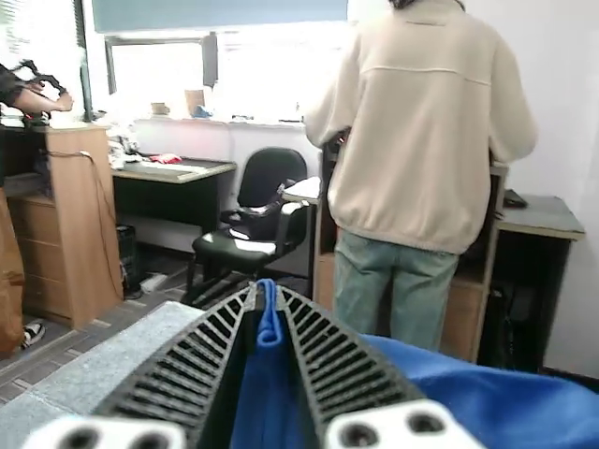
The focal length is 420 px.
Tell me the distance from the camera to the spot at (122, 98). Reply in plain English. Maybe 272 centimetres.
Please report the distance between the lens and the spot at (46, 258). Reply in plain English. The depth is 196 centimetres.
At what distance from the camera does the spot at (38, 264) appear? Reply in plain English. I'd say 199 centimetres.
How far away does the spot at (49, 173) sit from the point where this was shot? Reply in plain English. Estimated at 182 centimetres.
What's the depth to the spot at (247, 37)? Reply in plain English. Roughly 241 centimetres from the viewpoint.
Is the spot at (478, 46) less than 50 centimetres from the camera? (yes/no) no
